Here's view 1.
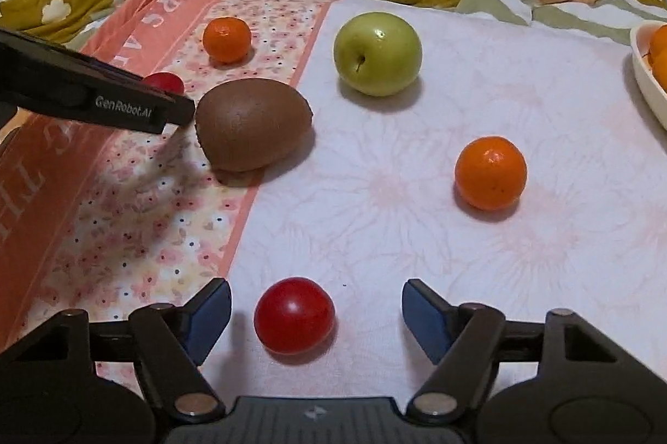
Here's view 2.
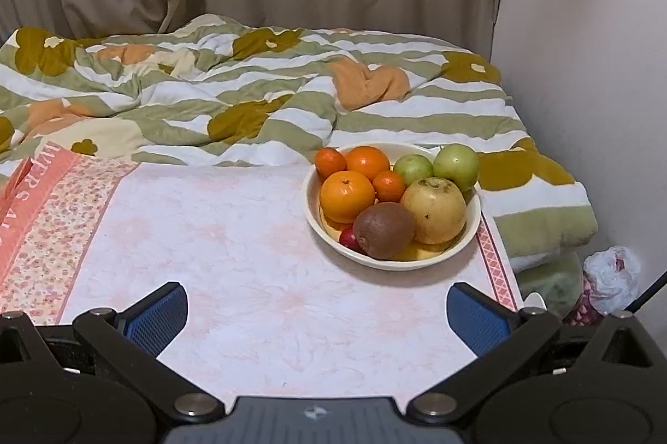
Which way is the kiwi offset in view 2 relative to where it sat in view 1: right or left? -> right
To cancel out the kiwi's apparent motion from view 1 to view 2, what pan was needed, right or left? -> right
